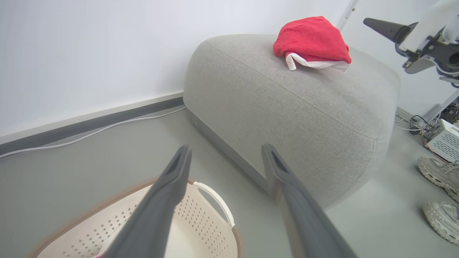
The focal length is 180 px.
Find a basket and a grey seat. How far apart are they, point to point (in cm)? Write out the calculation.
Basket: pixel (204, 237), depth ≈ 36.5 cm
Grey seat: pixel (316, 111), depth ≈ 34.5 cm
Difference across the image ≈ 34.5 cm
Depth difference = 36.5 − 34.5 = 2.0 cm
Distance = √(difference across the image² + depth difference²) = √(34.5² + 2.0²) = 34.6 cm
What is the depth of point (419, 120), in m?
1.196
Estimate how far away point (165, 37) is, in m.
0.568
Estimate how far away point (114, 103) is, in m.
0.591
